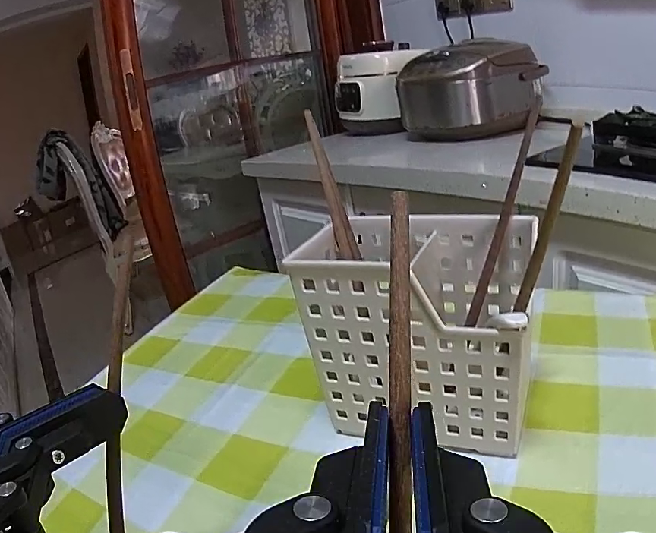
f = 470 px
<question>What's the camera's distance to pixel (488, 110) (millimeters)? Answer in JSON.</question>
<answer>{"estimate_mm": 888}</answer>
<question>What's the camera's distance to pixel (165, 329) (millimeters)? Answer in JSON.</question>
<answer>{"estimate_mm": 585}</answer>
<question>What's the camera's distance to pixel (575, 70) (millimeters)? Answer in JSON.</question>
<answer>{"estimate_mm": 978}</answer>
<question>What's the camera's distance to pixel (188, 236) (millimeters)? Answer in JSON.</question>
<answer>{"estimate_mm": 1321}</answer>
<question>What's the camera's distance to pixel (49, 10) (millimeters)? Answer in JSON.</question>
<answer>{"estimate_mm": 3624}</answer>
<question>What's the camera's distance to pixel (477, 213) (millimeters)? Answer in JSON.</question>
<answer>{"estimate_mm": 696}</answer>
